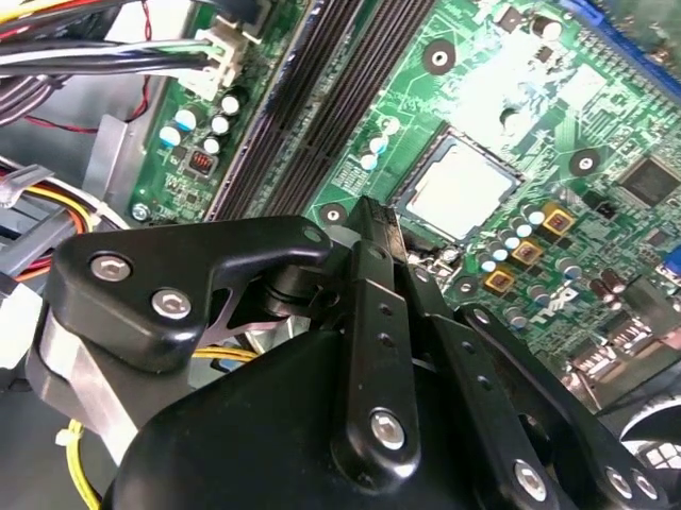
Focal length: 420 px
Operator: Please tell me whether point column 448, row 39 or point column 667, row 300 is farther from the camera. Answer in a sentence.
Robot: That would be point column 667, row 300.
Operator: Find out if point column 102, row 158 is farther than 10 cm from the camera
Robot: yes
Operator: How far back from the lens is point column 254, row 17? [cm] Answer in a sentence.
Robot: The depth is 12.3 cm.
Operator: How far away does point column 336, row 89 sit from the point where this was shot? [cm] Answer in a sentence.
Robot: It's about 15.5 cm away.
